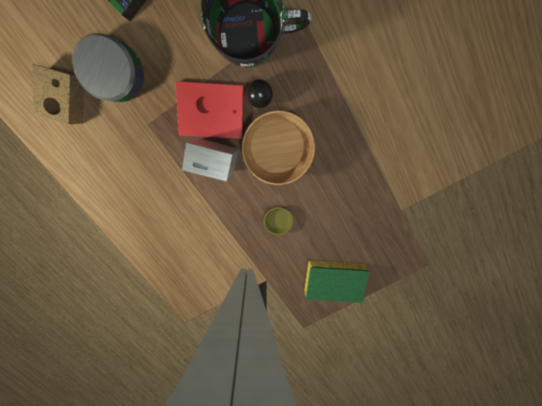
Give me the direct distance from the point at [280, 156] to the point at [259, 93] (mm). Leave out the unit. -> 104
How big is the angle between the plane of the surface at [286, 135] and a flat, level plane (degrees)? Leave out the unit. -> 0
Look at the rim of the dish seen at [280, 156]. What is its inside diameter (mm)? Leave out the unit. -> 105
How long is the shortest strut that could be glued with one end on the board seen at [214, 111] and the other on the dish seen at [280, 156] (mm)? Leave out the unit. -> 11
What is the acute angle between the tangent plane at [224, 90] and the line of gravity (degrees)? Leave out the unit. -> 90
